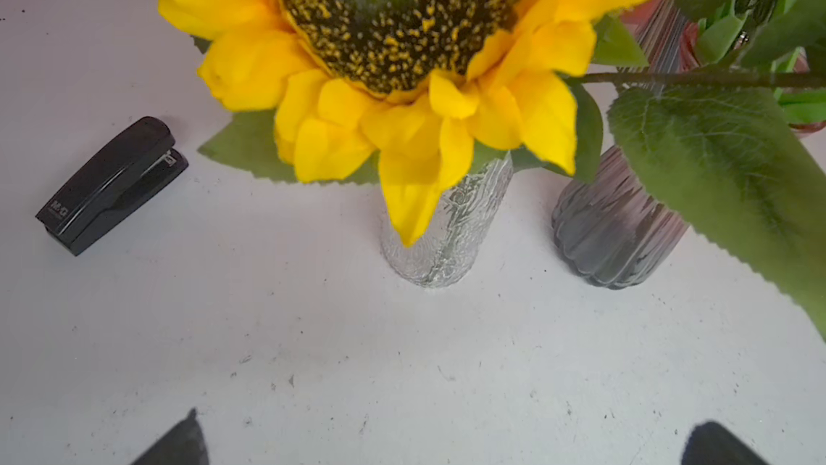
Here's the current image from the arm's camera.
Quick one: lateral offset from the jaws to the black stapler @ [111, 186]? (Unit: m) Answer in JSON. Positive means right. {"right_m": -0.238}
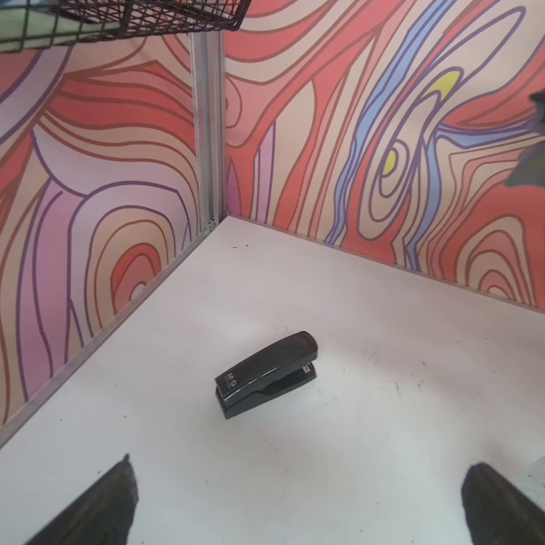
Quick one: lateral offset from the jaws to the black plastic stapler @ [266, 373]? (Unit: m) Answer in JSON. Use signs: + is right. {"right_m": -0.027}
